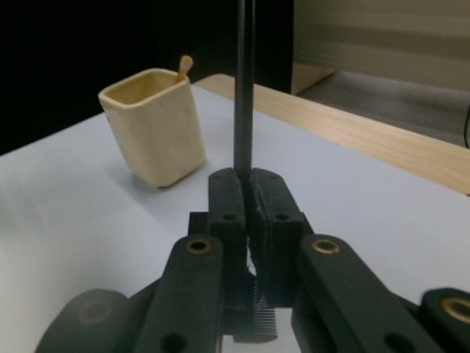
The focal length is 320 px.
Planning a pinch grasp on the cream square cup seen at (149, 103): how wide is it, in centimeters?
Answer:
Close to 9.8 cm.
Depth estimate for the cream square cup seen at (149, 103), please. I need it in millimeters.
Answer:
Maybe 310 mm.
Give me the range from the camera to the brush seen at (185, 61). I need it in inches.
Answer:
I'd say 12.7 in.
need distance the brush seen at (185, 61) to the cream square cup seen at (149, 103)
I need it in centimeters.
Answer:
They're about 5.9 cm apart.
